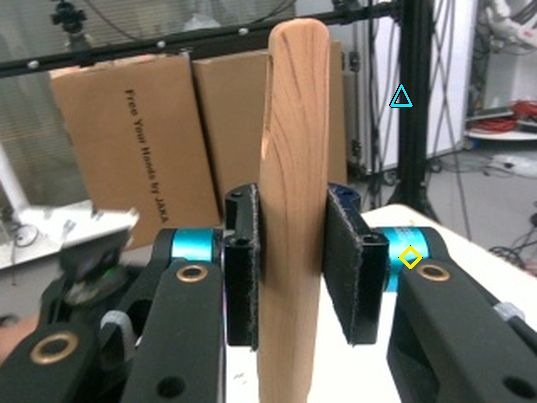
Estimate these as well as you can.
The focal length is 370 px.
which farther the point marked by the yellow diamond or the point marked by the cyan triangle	The point marked by the cyan triangle
